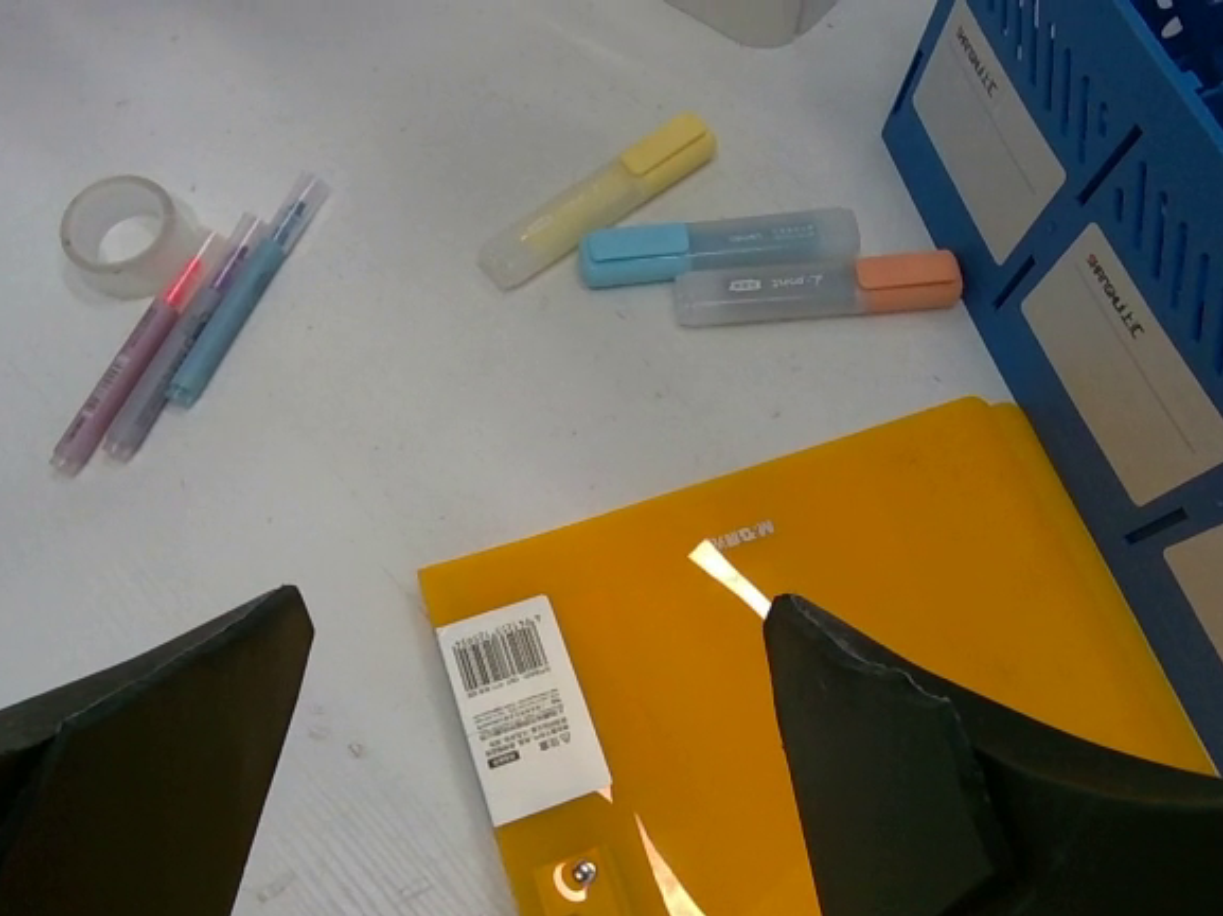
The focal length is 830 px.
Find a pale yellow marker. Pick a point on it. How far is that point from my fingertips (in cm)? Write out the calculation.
Where the fingertips would meet: pixel (535, 613), depth ≈ 14.9 cm
Pale yellow marker: pixel (681, 147), depth ≈ 35.8 cm
Ahead = object depth − fingertip depth = 35.8 − 14.9 = 20.9 cm
Right of the fingertips ≈ 5.4 cm
Down from the fingertips ≈ -17.9 cm
Total distance = √(ahead² + right² + down²) = √(20.9² + 5.4² + (-17.9)²) = 28.0 cm
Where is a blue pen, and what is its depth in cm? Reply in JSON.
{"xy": [308, 196], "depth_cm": 37.4}
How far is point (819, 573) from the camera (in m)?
0.312
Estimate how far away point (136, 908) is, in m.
0.093
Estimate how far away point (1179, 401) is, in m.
0.256
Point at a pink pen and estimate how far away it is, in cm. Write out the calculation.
Position in the image: (130, 361)
Opposite edges: (60, 472), (212, 234)
Span in pixels = √((212 − 60)² + (472 − 234)²) = 282 px
Actual span ≈ 12.1 cm
Depth = focal length × actual span / span in pixels = 830 × 12.1 / 282 = 35.6 cm
